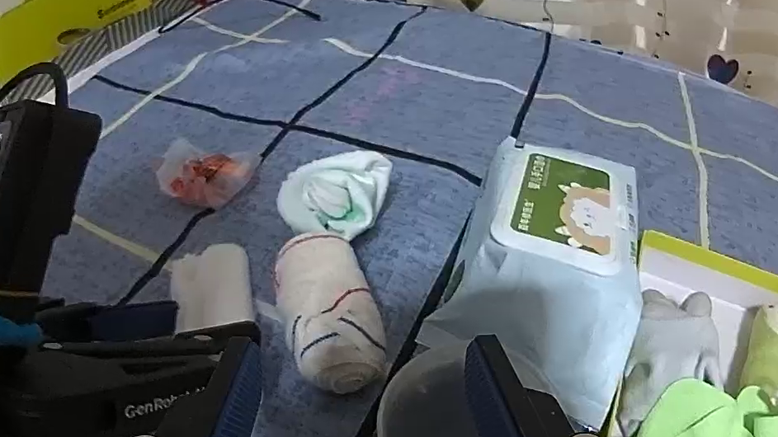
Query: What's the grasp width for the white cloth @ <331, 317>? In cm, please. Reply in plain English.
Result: Maybe 4.3 cm.
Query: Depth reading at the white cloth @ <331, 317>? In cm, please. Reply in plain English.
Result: The white cloth @ <331, 317> sits about 22.2 cm away.
